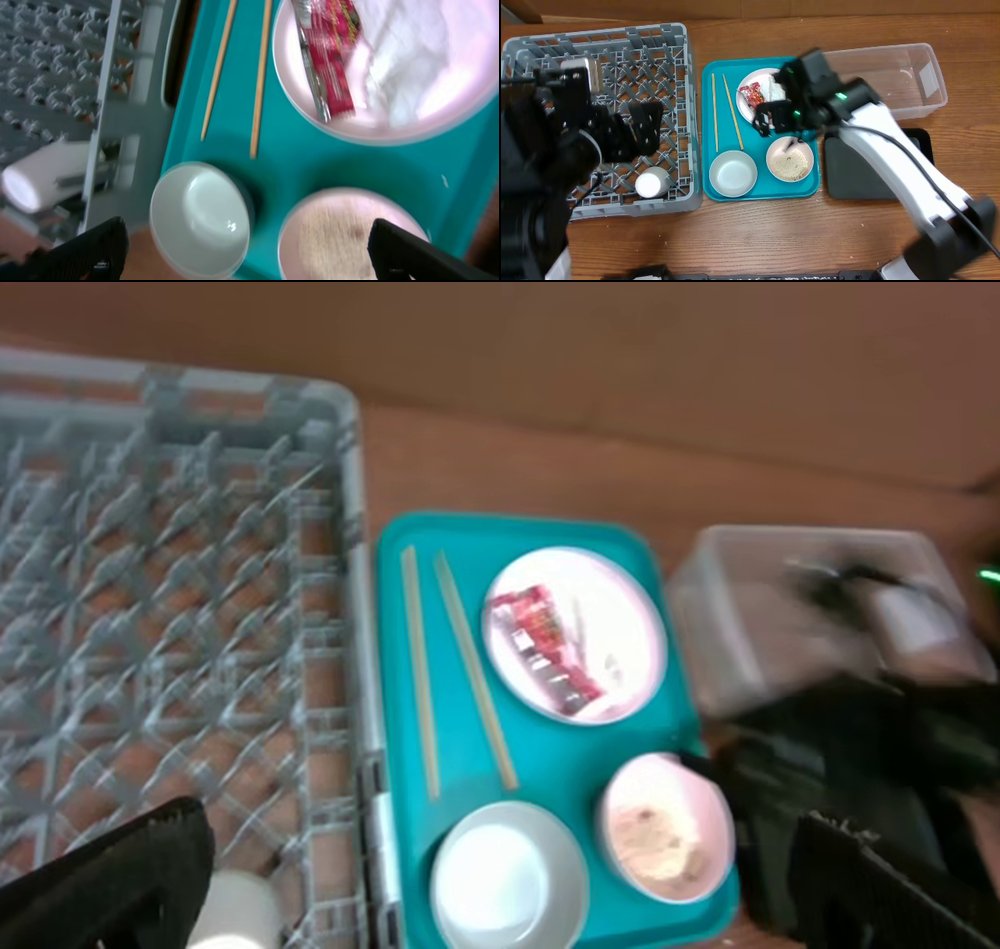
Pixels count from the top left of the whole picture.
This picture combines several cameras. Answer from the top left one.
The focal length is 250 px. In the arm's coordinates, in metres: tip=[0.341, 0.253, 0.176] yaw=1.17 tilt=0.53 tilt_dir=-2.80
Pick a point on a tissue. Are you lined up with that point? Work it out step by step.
Tissue: at (405, 46)
Spot straight below the gripper: (310, 165)
Offset right in the picture ≈ 0.079 m
Offset up in the picture ≈ 0.108 m
Picture right, in the arm's axes = (cos(yaw), sin(yaw)) = (cos(1.17), sin(1.17)) = (0.390, 0.921)
Picture up, in the arm's axes = (-sin(yaw), cos(yaw)) = (-0.921, 0.390)
Move = offset right * picture right + offset up * picture up = 0.079 * (0.390, 0.921) + 0.108 * (-0.921, 0.390) = (-0.069, 0.115) m
New position = tip + move = (0.341, 0.253) + (-0.069, 0.115) = (0.272, 0.368) m
Length of the move = sqrt((-0.069)^2 + 0.115^2) = 0.134 m
Lined up (within 0.02 m)? 0.134 >= 0.02, so no
